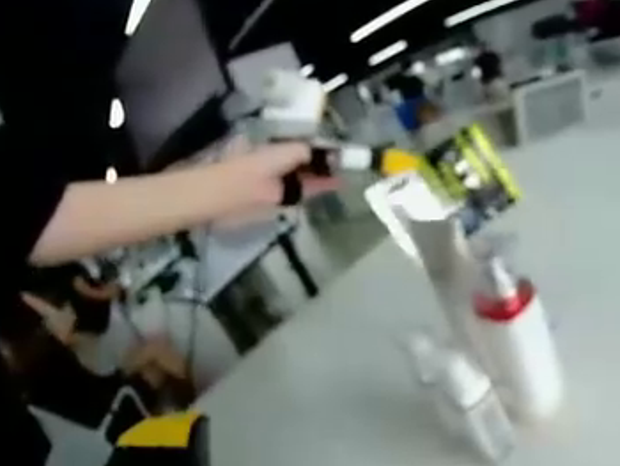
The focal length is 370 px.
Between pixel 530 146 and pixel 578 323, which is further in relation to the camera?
pixel 530 146

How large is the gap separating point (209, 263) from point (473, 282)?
0.79m

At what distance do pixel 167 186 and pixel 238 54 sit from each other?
4.83m

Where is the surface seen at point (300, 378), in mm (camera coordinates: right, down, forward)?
(-22, 202, 507)

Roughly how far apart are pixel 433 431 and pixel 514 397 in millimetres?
95

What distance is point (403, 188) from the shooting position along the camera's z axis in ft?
1.40

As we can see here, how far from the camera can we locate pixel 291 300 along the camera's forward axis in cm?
224.2

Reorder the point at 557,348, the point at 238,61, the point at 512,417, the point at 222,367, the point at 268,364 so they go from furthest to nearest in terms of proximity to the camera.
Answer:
the point at 238,61
the point at 222,367
the point at 268,364
the point at 557,348
the point at 512,417

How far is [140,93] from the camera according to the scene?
0.92 meters

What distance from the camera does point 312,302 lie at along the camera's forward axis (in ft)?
2.43

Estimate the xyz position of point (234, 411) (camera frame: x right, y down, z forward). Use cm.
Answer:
(-12.8, 25.9, 51.5)

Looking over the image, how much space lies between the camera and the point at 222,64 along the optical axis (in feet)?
2.05

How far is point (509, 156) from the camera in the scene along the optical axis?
97.2 centimetres

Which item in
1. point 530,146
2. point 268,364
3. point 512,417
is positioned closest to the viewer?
point 512,417

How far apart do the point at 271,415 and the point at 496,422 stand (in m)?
0.32

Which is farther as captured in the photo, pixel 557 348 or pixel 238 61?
pixel 238 61

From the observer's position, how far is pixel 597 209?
0.47 meters

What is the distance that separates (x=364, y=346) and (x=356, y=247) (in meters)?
2.80

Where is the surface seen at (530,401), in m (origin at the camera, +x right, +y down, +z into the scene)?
(0.160, 0.130, 0.228)

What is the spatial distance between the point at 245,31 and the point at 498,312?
451.6 cm

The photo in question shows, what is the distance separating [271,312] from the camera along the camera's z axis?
2313 millimetres

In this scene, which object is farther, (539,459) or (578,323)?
(578,323)

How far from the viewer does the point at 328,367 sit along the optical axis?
1.624ft
